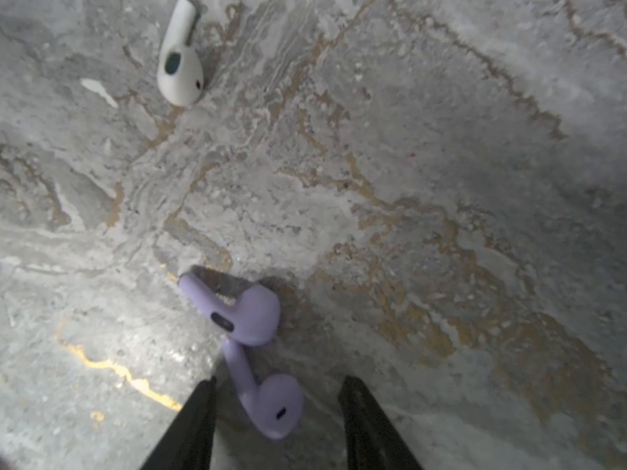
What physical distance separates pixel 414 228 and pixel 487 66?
55 mm

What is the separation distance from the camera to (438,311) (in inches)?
4.09

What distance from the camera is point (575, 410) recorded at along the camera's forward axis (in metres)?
0.109

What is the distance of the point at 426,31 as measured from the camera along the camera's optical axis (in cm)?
10.2

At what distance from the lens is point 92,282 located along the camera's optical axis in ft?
0.304

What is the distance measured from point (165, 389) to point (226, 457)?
0.029 m

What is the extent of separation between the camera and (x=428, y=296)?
0.103m

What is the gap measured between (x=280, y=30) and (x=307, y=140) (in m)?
0.035

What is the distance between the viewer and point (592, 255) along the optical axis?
10.8cm

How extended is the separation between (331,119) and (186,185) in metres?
0.052

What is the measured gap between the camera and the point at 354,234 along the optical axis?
0.101 metres

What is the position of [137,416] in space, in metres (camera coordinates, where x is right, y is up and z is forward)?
(-0.058, -0.056, 0.095)

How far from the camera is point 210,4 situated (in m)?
0.094

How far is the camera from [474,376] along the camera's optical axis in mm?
105

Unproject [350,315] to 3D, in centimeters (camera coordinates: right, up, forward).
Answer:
(1.1, -2.5, 10.1)

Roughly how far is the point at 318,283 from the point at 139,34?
0.097 meters

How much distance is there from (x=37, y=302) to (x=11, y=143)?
5.1cm

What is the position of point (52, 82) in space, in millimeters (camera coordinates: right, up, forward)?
(-87, 48, 90)
